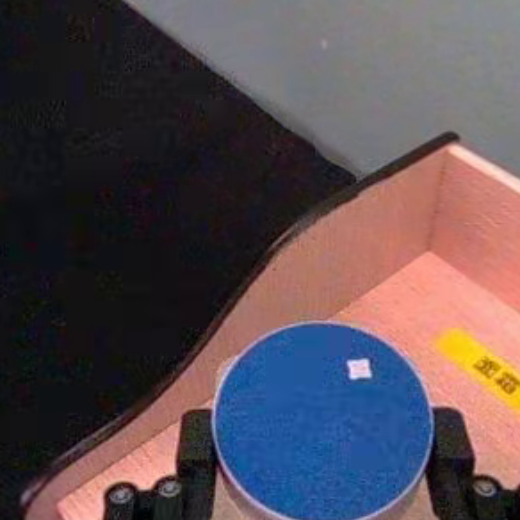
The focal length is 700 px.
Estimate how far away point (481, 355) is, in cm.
25.5
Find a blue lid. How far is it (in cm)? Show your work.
Position in the image: (323, 414)
Edge pixels: (214, 423), (431, 423)
Span in pixels = 431 − 214 = 217 px
Actual span ≈ 4.5 cm
Distance = focal length × actual span ÷ span in pixels = 700 × 4.5 ÷ 217 = 14.5 cm
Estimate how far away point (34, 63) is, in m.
0.591
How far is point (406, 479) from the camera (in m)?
0.138
